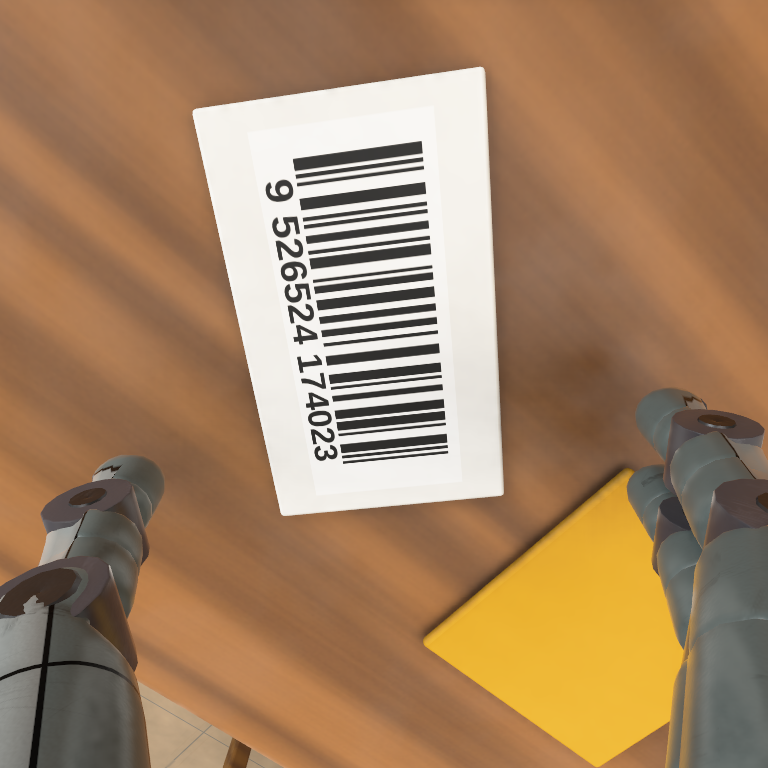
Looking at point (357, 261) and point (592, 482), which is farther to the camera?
point (592, 482)

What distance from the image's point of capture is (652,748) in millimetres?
195

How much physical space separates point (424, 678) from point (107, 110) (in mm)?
229

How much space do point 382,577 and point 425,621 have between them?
0.027 metres

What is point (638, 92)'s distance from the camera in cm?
12.0

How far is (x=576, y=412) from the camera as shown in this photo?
14.8 cm

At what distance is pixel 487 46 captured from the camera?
0.385 feet

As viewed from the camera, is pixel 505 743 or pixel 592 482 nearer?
pixel 592 482

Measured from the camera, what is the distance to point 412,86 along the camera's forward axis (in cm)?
11.8

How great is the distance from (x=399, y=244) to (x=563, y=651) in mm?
165

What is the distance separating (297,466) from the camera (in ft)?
0.502

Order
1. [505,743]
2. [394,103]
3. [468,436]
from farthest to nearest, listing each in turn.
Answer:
[505,743] > [468,436] > [394,103]

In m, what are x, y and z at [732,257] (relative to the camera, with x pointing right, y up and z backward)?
(0.104, 0.038, -0.132)

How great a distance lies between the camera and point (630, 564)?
160mm

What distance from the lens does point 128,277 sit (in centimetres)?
13.8

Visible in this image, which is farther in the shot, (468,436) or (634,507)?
(468,436)

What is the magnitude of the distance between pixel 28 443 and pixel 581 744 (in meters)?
0.249

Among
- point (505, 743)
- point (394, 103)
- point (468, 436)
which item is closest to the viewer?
point (394, 103)

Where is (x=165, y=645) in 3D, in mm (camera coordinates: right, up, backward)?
(-90, -108, -183)

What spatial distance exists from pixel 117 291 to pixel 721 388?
19.6 cm

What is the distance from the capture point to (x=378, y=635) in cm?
17.9

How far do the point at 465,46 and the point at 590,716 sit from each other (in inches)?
9.62

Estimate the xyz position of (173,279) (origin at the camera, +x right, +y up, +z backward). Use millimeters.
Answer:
(-65, 32, -138)
